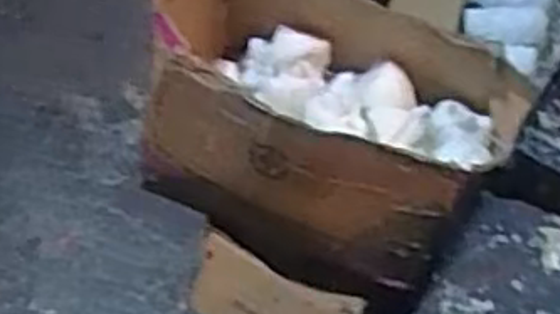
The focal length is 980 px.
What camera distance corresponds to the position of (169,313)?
151.2 cm

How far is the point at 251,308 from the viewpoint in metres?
1.053

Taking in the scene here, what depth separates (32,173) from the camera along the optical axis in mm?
1658

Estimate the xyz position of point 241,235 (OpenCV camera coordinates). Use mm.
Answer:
(-41, 84, 1040)

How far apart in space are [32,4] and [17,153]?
0.372 meters

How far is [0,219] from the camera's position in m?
1.611

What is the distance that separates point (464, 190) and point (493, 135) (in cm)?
16.2

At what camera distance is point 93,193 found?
164.5 cm

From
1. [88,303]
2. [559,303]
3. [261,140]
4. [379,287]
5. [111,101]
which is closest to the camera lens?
[559,303]

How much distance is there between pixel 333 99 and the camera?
106.9cm

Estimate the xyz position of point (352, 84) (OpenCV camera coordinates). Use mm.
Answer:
(80, -81, 1089)

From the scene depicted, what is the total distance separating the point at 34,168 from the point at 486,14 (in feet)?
2.620

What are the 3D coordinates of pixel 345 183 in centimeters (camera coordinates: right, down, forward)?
(6.2, 2.6, 93.2)

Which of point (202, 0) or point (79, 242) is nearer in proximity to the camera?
point (202, 0)

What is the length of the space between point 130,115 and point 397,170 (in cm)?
90.5

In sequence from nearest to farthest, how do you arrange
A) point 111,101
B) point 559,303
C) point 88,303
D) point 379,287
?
point 559,303
point 379,287
point 88,303
point 111,101

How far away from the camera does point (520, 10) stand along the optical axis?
1.366 m

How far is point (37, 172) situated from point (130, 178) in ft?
0.522

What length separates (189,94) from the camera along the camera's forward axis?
94.2 centimetres

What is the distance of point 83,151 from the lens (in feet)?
5.524

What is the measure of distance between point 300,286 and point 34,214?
0.724 meters

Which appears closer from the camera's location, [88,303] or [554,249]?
[554,249]
